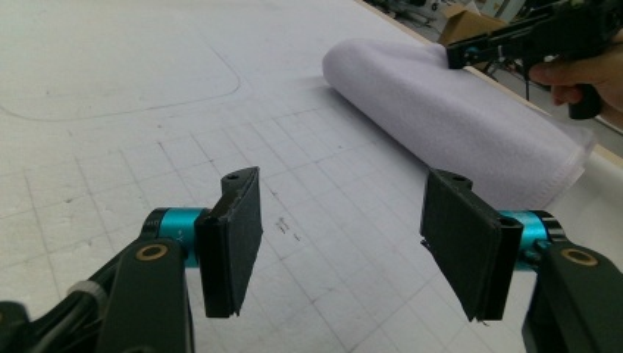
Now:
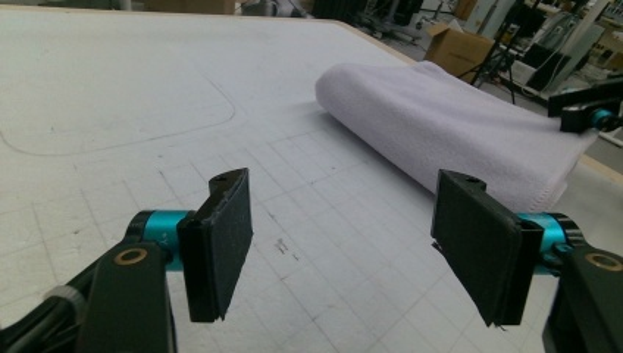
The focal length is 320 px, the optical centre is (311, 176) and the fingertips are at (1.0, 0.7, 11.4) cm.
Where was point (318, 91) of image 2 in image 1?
[325, 67]
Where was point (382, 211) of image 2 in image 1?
[389, 193]
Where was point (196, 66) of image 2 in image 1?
[201, 35]
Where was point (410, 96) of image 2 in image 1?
[421, 75]
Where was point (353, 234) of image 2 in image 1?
[357, 216]
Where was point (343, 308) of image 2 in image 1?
[343, 291]
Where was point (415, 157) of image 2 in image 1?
[423, 136]
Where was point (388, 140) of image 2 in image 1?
[397, 119]
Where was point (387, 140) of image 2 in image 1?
[396, 119]
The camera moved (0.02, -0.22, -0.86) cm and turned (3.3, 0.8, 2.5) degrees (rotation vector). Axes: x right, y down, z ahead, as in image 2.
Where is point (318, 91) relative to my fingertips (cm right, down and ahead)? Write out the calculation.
Same point in image 1: (325, 67)
Lens distortion: small
Corrected for the turn = (325, 67) rotated by (-3.3, -0.8, -2.5) degrees = (316, 87)
Shift in y = 87 − 91 = -4 px, too small to triangulate
Depth by eye ≈ 27.6 cm
Right of the camera = (x − centre x) × depth ÷ focal length = (318 − 311) × 27.6 ÷ 320 = 0.6 cm
Down from the camera = (y − centre y) × depth ÷ focal length = (91 − 176) × 27.6 ÷ 320 = -7.3 cm
Offset = (right, down, depth) − fingertips = (0.6, -7.3, 27.6) − (1.0, 0.7, 11.4) = (-0.4, -8.0, 16.2) cm
Between the fingers? no
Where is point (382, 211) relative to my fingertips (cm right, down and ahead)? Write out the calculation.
Same point in image 1: (389, 193)
Lens distortion: small
Corrected for the turn = (389, 193) rotated by (-3.3, -0.8, -2.5) degrees = (386, 208)
Shift in x = 386 − 382 = 4 px, too small to triangulate
Depth by eye ≈ 21.2 cm
Right of the camera = (x − centre x) × depth ÷ focal length = (382 − 311) × 21.2 ÷ 320 = 4.7 cm
Down from the camera = (y − centre y) × depth ÷ focal length = (211 − 176) × 21.2 ÷ 320 = 2.3 cm
Offset = (right, down, depth) − fingertips = (4.7, 2.3, 21.2) − (1.0, 0.7, 11.4) = (3.7, 1.6, 9.8) cm
Between the fingers? no
